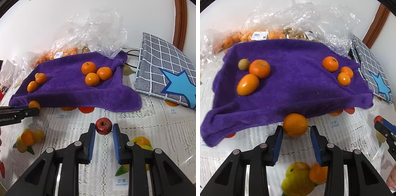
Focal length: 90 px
### which one closer to camera, the small red fruit at (103, 126) or the grey checked bag at (170, 67)?
[a] the small red fruit
[b] the grey checked bag
[a] the small red fruit

### which one closer to camera, the point at (129, 109) or the point at (75, 65)?
[a] the point at (75, 65)
[b] the point at (129, 109)
[b] the point at (129, 109)

### which one closer to camera, the point at (148, 48) or the point at (171, 166)?
[a] the point at (171, 166)
[b] the point at (148, 48)
[a] the point at (171, 166)

### which one closer to camera, the point at (134, 137) or the point at (85, 117)?
[a] the point at (85, 117)
[b] the point at (134, 137)
[b] the point at (134, 137)

### The grey checked bag at (170, 67) from the point at (85, 117), distance?
[a] 0.290 m
[b] 0.120 m
[c] 0.186 m
[a] 0.290 m

